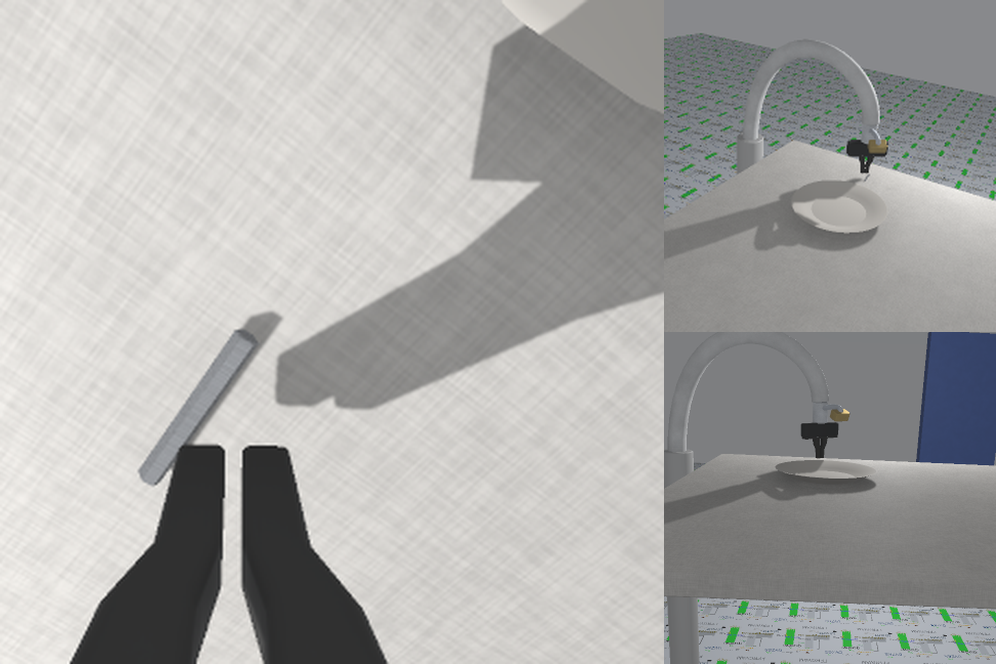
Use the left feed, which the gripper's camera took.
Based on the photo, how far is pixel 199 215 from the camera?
0.132 m

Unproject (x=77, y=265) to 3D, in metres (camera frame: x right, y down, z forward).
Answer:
(-0.052, -0.014, 0.133)

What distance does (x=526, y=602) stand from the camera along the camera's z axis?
181 millimetres

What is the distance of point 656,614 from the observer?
185 millimetres

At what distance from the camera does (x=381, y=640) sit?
0.600 feet

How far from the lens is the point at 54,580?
166 millimetres

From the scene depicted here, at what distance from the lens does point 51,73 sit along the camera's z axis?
11.8 centimetres

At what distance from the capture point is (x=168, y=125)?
12.4cm

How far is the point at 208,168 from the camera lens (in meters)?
0.128

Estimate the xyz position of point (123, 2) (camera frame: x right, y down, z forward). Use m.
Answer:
(-0.037, -0.058, 0.114)

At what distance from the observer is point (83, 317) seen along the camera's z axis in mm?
138

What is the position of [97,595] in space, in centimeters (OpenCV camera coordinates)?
(-6.0, 6.7, 17.0)
